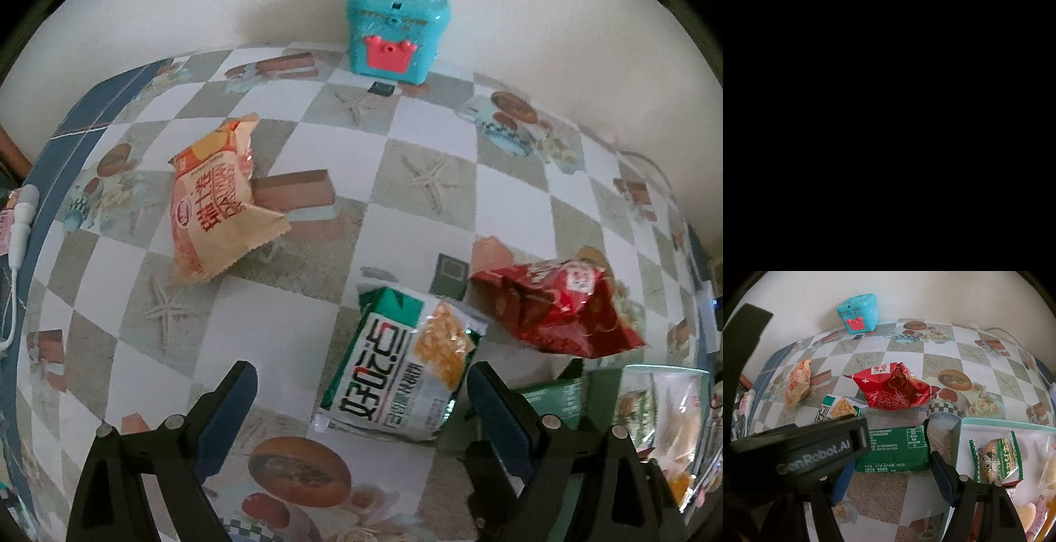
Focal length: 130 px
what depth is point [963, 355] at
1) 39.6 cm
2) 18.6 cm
2)

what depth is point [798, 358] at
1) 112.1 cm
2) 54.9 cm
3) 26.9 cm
3)

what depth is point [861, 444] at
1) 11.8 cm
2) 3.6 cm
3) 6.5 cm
3)

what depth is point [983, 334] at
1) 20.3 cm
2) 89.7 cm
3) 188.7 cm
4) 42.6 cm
1)

